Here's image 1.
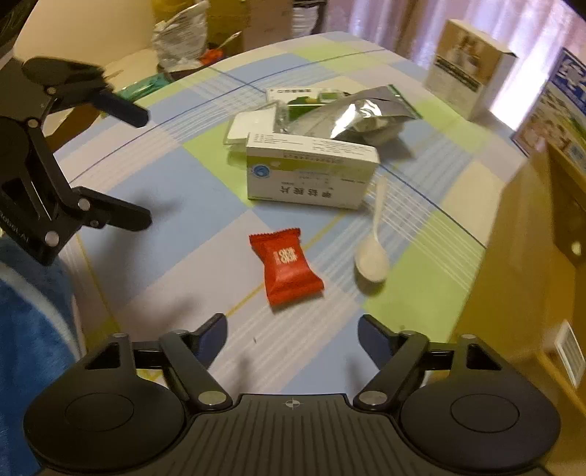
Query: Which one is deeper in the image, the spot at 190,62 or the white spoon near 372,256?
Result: the spot at 190,62
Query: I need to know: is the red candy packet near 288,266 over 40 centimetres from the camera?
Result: no
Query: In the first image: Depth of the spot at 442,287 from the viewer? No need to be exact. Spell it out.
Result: twenty-five centimetres
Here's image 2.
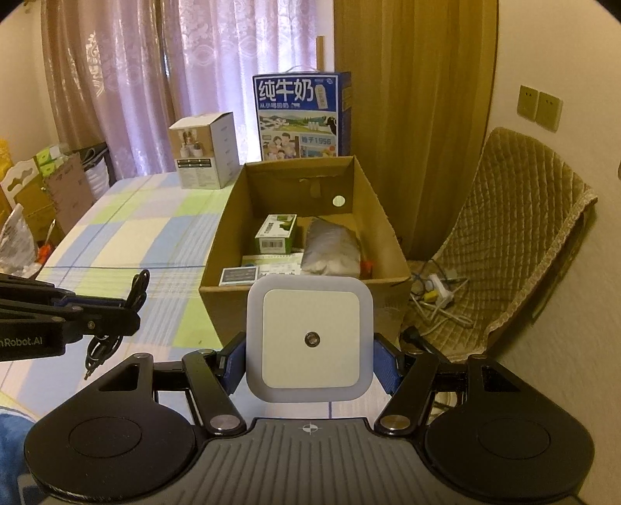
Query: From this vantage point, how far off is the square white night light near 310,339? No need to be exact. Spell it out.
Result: thirteen centimetres
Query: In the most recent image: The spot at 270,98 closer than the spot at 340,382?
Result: no
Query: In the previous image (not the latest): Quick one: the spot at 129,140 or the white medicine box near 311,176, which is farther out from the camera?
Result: the spot at 129,140
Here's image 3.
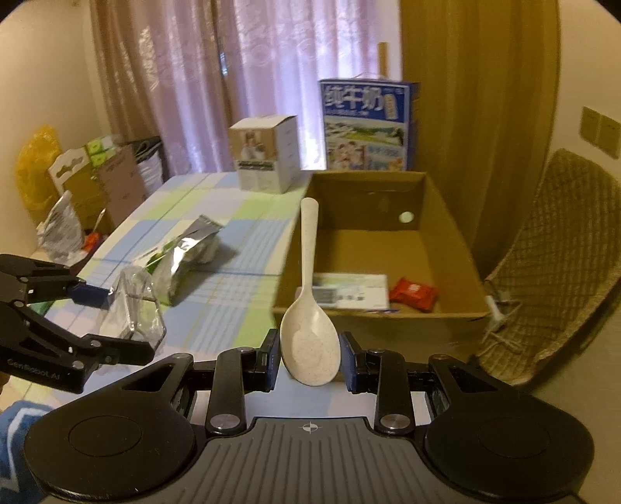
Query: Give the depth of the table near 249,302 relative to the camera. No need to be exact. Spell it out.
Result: forty-six centimetres
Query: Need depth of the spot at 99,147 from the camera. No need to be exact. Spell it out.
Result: one hundred twenty-one centimetres
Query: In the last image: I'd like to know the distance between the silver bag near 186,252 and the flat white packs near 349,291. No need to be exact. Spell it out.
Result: twenty-eight centimetres
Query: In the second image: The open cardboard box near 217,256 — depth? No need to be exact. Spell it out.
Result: thirty-four centimetres
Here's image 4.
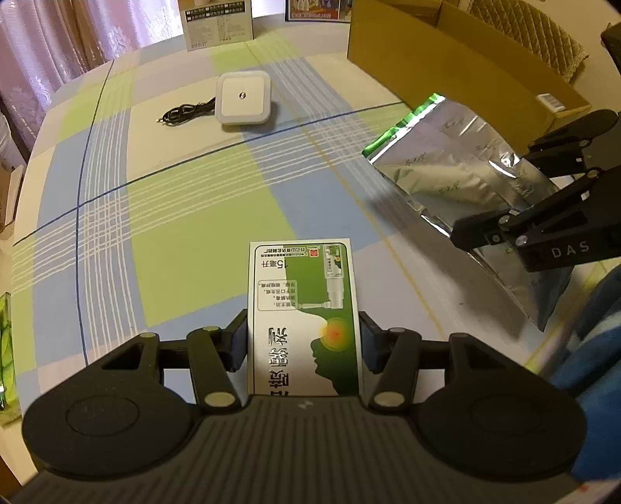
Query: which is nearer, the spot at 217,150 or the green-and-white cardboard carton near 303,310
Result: the green-and-white cardboard carton near 303,310
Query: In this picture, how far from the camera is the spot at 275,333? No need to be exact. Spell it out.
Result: thirteen centimetres
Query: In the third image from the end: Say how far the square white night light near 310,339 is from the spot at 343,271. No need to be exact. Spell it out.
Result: twenty-eight centimetres
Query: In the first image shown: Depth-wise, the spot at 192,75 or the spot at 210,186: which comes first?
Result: the spot at 210,186
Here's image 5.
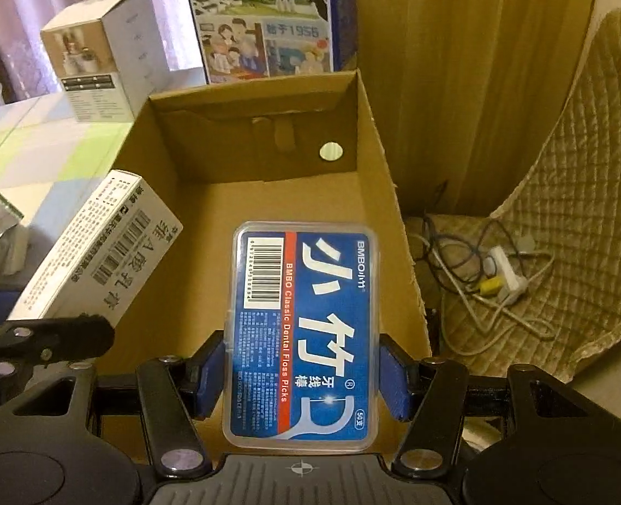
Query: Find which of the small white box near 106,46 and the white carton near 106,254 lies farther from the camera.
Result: the small white box
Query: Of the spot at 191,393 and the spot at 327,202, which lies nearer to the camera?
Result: the spot at 191,393
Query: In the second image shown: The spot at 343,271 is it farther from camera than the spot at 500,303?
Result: no
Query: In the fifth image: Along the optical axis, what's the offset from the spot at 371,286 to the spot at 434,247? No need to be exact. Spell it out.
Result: sixty-five centimetres
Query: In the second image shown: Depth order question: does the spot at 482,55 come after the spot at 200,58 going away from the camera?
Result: no
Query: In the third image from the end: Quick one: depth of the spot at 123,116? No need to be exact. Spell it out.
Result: one hundred fifty-seven centimetres
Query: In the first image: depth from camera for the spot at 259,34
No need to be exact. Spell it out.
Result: ninety-seven centimetres
